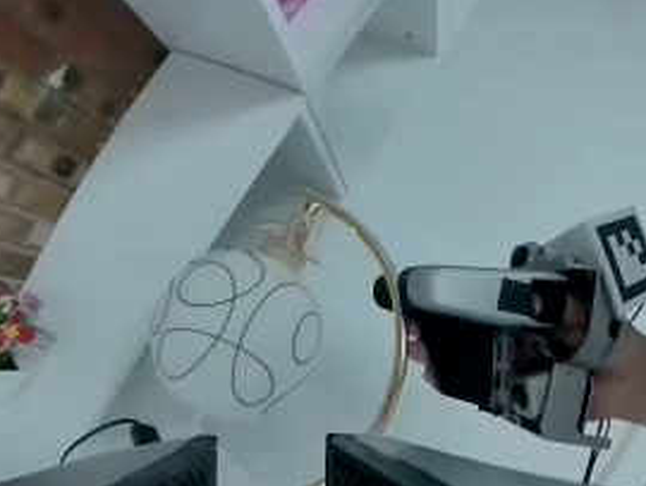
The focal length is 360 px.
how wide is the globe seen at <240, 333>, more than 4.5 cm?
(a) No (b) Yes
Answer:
b
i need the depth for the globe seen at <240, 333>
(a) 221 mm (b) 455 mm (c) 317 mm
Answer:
a
